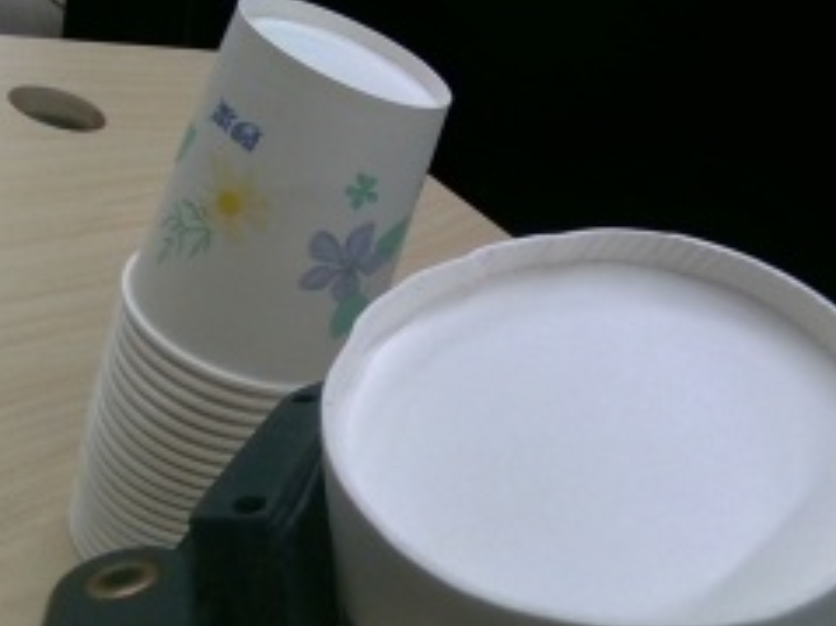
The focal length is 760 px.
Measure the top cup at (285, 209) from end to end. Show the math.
Actual size ≈ 9.7 cm
Edges: (225, 372), (355, 25)
Apparent size = sqrt((355 - 225)^2 + (372 - 25)^2) = 371 px
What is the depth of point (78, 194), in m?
0.39
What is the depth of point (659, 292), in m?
0.09
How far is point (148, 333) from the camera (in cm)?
19.4
